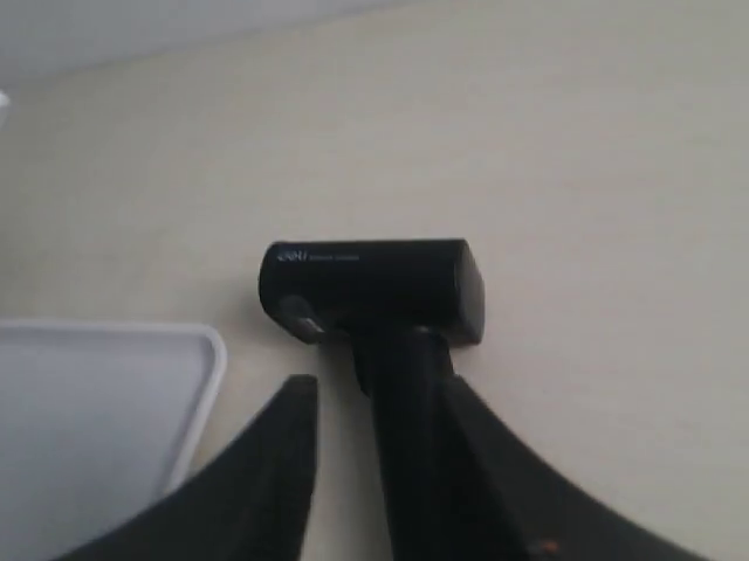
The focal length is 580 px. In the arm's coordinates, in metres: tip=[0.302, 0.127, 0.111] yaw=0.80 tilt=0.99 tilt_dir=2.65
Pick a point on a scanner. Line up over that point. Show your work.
Scanner: pixel (375, 281)
Going straight down, the gripper lands at: (510, 528)
Offset right in the image ≈ -0.035 m
Offset up in the image ≈ 0.090 m
Image right, in the arm's axes = (cos(yaw), sin(yaw)) = (cos(0.80), sin(0.80)) = (0.697, 0.717)
Image up, in the arm's axes = (-sin(yaw), cos(yaw)) = (-0.717, 0.697)
Move = offset right × image right + offset up × image up = -0.035 × (0.697, 0.717) + 0.090 × (-0.717, 0.697) = (-0.089, 0.038) m
New position = tip + move = (0.302, 0.127) + (-0.089, 0.038) = (0.213, 0.165) m
Distance to move = √((-0.089)² + 0.038²) = 0.097 m
Lined up before the move (within 0.02 m)? 0.097 ≥ 0.02, so no
